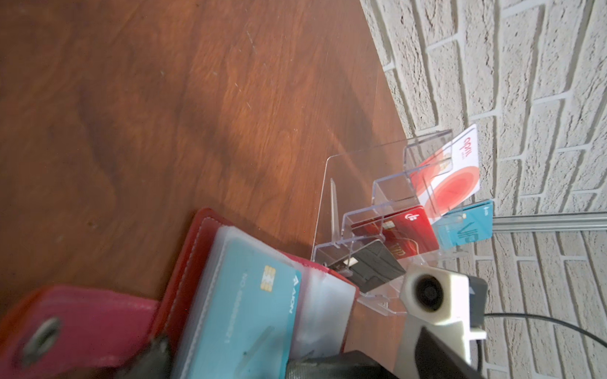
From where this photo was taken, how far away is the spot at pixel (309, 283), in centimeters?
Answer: around 15 cm
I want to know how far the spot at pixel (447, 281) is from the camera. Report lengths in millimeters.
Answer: around 152 mm
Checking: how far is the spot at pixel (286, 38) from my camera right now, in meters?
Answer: around 0.20 m
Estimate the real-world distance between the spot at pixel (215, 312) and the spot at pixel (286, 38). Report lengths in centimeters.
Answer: around 19 cm
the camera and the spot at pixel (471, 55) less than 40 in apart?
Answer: yes
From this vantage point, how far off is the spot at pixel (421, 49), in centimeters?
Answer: around 42 cm
